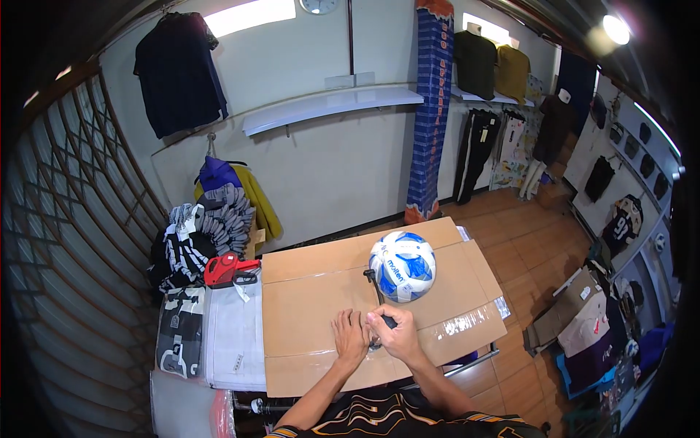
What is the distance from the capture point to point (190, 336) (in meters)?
0.575

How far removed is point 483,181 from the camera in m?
2.250

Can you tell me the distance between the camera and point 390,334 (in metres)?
0.338

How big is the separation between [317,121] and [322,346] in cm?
147.4

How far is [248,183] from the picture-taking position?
1338mm

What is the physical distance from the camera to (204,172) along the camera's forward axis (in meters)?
1.103

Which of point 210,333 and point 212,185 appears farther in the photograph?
point 212,185

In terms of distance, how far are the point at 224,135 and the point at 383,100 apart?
1189mm

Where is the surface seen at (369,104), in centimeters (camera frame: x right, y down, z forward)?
(17.7, -90.9, 151.3)

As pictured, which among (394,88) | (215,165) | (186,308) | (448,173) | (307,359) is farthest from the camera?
(448,173)

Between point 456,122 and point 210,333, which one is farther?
point 456,122

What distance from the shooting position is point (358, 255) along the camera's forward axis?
767mm

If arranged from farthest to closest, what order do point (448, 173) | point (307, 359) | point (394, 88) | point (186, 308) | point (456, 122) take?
point (448, 173), point (456, 122), point (394, 88), point (186, 308), point (307, 359)

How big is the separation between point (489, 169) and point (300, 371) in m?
2.703

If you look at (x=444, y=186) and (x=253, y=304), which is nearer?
(x=253, y=304)

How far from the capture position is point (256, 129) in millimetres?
1340

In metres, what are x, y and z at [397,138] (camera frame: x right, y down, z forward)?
(0.423, -0.697, 1.697)

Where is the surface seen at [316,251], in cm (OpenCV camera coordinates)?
(-10.5, 9.8, 79.4)

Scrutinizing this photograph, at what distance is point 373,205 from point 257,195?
99.2cm

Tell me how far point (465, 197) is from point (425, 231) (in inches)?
67.65

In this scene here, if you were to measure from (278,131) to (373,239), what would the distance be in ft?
3.695

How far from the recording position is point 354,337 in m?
0.542

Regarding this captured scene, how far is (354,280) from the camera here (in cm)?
70.2
